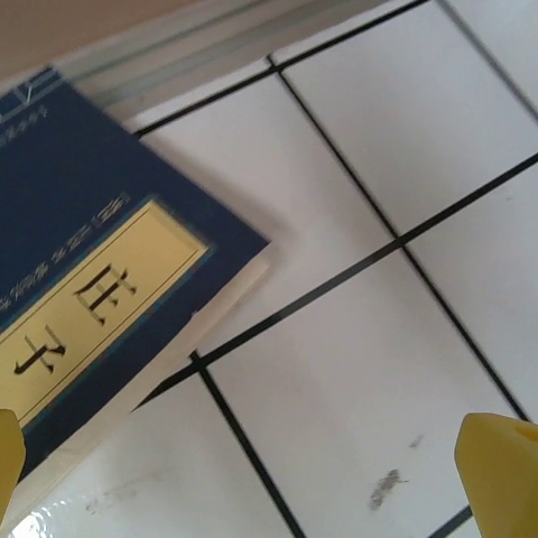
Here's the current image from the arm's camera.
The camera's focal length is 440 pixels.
How far ahead, along the approach direction, is the navy book at pixel (46, 269) from the gripper fingers? Report lengths in inches.
=> about 2.6 inches
Gripper pointing at the navy book at pixel (46, 269) with under 2 inches of offset from its axis?
=> nope
